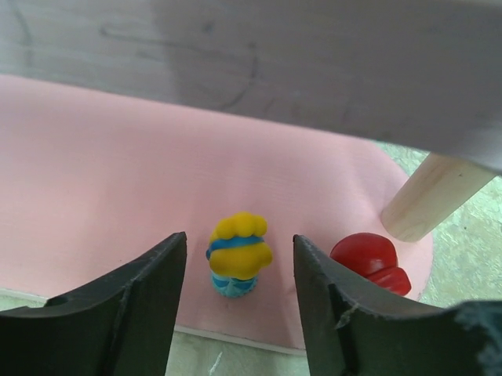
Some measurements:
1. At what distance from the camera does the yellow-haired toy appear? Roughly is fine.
13 cm.
